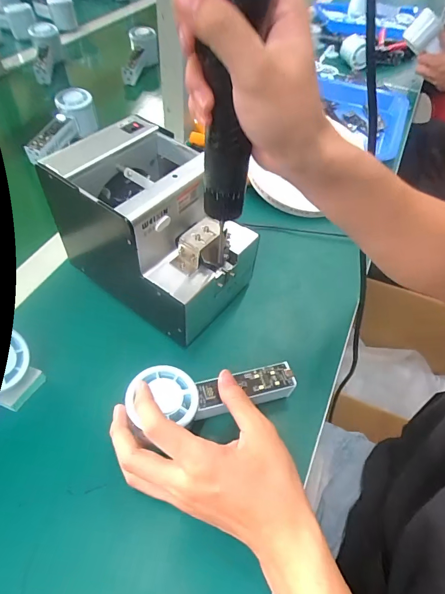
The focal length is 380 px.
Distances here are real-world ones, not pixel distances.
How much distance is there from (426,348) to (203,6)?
3.655 feet

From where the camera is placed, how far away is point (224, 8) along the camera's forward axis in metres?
0.194

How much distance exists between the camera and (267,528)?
255mm

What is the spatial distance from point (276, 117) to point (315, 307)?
261 mm

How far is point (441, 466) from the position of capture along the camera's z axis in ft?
0.984

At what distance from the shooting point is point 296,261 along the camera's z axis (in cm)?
49.0

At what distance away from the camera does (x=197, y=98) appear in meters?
0.241

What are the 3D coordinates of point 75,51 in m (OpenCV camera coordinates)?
(-0.397, -0.665, 1.016)

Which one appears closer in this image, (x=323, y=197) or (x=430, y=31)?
(x=323, y=197)

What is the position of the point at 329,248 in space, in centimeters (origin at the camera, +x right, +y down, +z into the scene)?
(14.5, -6.5, 50.7)

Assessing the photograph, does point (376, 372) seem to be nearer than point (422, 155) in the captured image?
No

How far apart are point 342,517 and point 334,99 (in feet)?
2.427

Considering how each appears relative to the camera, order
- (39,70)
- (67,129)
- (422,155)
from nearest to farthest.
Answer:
(67,129) < (39,70) < (422,155)

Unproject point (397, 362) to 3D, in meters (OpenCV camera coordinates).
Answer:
(0.516, 0.193, 1.108)

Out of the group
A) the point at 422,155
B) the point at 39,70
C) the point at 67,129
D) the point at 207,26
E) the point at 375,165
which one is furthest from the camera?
the point at 422,155

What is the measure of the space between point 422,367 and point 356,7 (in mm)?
1080

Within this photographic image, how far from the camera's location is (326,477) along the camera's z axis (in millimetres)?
477

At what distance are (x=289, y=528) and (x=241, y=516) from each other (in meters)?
0.034

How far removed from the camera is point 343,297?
45.2 centimetres

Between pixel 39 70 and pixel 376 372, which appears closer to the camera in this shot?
pixel 39 70

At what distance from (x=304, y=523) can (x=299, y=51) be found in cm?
30.4

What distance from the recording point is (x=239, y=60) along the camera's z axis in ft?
0.668

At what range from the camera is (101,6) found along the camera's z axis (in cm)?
113.1
